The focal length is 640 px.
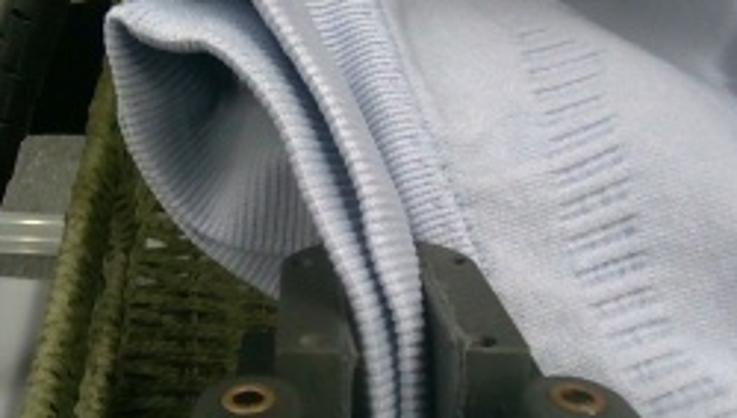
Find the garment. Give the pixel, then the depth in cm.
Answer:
(381, 292), 8.7 cm

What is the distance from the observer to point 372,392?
0.082 meters

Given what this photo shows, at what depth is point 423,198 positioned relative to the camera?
110 mm

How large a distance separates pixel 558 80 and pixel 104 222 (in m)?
0.120

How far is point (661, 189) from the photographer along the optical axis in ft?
0.464

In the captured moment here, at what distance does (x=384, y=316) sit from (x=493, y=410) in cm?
1.9

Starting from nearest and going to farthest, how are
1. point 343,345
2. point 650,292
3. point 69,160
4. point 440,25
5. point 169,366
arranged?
point 343,345
point 650,292
point 440,25
point 169,366
point 69,160

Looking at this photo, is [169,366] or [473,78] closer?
[473,78]

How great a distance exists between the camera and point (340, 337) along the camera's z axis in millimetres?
77

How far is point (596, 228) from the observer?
0.135 meters

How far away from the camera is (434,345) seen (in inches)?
3.30

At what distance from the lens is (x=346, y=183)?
0.306 feet

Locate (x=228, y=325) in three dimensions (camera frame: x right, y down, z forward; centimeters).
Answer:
(-5.5, 4.6, 24.4)

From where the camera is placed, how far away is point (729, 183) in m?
0.145

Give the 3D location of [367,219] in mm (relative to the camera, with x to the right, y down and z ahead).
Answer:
(0, 2, 90)

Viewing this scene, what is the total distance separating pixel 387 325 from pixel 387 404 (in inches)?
0.42

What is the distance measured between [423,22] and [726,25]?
8.8cm
